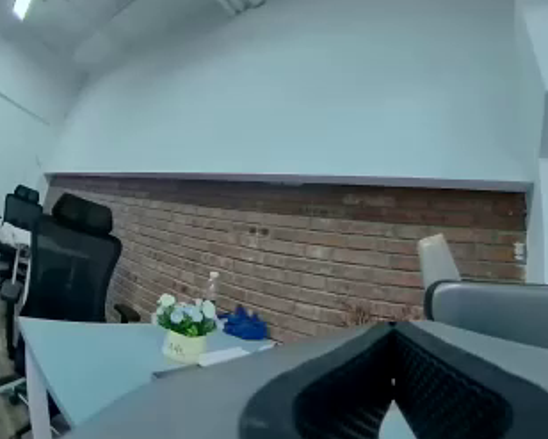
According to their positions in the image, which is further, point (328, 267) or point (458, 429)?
point (328, 267)

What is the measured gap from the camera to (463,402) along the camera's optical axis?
5.6cm

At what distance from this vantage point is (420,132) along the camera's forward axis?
2.665 ft

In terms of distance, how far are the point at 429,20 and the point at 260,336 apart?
1.59 m

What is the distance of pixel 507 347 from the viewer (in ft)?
0.20

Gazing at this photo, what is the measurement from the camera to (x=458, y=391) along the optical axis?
2.30 inches

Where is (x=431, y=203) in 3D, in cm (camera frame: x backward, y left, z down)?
(-85.8, -56.1, -5.2)

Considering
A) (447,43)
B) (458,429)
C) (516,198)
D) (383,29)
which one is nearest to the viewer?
(458,429)

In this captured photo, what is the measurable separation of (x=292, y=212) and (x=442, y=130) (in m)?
0.71

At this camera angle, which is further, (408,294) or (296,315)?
(296,315)

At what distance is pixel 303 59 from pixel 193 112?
75.6cm

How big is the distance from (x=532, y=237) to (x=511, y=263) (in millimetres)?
126

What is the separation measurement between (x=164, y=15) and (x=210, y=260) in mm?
2618

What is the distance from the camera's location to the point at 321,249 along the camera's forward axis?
42.60 inches

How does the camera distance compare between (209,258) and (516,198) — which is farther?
(209,258)

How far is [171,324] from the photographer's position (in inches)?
30.47

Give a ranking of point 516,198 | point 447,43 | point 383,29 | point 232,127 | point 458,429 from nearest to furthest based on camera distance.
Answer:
point 458,429 < point 516,198 < point 447,43 < point 383,29 < point 232,127

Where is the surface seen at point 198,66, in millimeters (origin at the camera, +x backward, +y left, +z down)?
(-1844, 598, -1048)

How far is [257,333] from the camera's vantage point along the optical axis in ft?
3.58

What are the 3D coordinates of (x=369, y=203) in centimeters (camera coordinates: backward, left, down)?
(-100.7, -36.4, -6.0)

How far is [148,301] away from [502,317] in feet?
6.01

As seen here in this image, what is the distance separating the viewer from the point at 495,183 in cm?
64.7

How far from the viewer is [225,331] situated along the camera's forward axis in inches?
44.51
